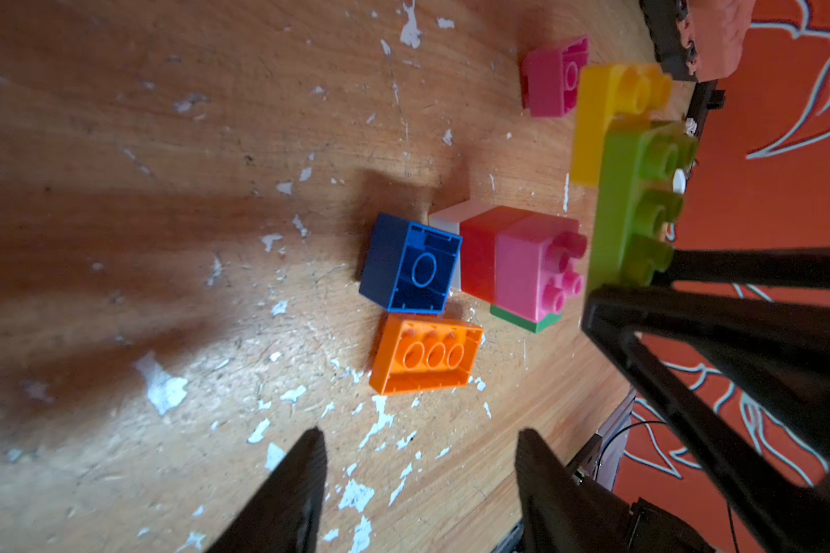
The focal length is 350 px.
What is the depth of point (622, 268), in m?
0.111
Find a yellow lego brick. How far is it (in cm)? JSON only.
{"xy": [622, 91], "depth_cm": 11.0}
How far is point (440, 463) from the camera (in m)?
0.217
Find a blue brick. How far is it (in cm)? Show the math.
Location: (411, 257)
Edges: (366, 257), (450, 278)
Size in the image = √((450 − 366)² + (278 − 257)²) = 87 px
True size ≈ 3.6 cm
Distance from the camera = focal length × true size ÷ size in the image = 350 × 3.6 ÷ 87 = 14.5 cm
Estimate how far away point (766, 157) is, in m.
0.508
